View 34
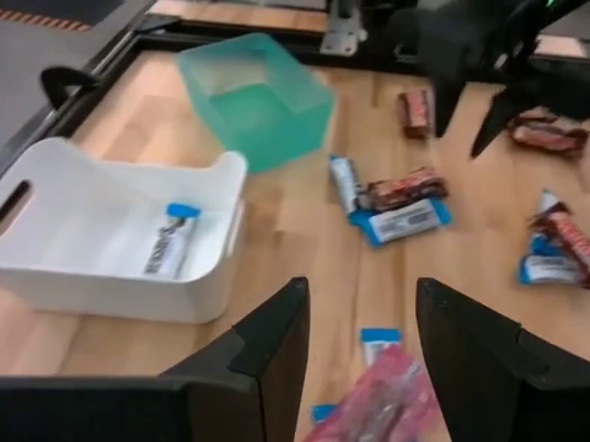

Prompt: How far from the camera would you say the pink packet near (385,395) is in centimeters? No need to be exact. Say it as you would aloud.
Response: Twenty-nine centimetres.

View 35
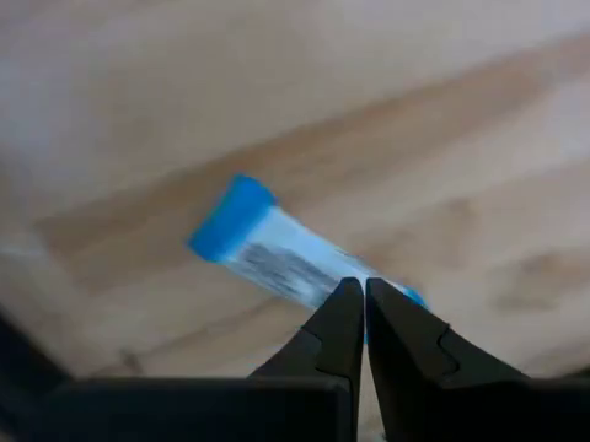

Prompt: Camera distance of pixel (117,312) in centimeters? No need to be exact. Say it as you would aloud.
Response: Sixteen centimetres.

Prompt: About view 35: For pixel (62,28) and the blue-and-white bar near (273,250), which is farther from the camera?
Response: The blue-and-white bar near (273,250).

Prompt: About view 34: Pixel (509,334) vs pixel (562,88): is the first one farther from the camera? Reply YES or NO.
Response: NO.

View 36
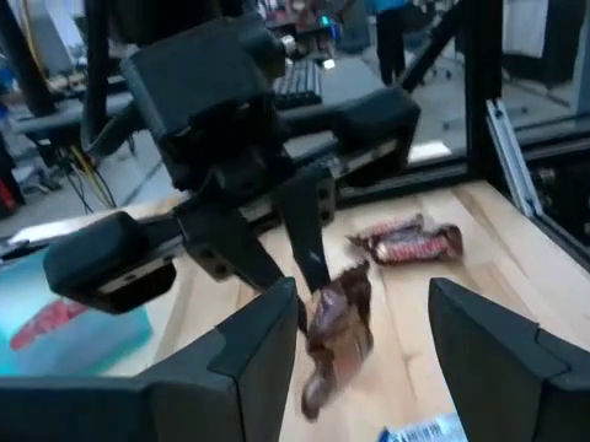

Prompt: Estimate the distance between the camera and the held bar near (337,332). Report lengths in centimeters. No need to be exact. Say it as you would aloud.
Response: Fifteen centimetres.

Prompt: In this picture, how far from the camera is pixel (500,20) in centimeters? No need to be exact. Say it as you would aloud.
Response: Forty-three centimetres.

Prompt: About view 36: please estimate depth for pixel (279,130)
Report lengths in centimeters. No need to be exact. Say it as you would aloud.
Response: Twenty centimetres.

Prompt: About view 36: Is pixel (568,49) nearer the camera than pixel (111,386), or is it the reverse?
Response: Pixel (111,386).

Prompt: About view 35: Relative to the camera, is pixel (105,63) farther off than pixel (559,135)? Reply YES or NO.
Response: NO.

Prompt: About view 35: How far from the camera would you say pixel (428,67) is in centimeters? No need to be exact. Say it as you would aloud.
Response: Twelve centimetres.

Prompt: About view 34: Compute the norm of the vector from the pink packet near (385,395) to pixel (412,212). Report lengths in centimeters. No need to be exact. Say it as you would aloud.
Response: Nineteen centimetres.

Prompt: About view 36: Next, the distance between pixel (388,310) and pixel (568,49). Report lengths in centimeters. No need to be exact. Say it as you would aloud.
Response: Three hundred fifty-one centimetres.

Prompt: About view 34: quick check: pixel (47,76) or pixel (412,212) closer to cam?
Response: Pixel (412,212).

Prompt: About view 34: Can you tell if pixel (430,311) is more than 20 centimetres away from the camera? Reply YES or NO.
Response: NO.

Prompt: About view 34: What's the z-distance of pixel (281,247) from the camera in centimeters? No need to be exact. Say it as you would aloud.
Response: Thirty-nine centimetres.

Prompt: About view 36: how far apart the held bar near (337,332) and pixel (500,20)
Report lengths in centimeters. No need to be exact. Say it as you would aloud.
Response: Forty-five centimetres.

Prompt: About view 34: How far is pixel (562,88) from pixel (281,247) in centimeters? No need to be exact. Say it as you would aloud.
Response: Twenty-seven centimetres.

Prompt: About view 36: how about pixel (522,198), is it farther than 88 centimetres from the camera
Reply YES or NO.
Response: NO.

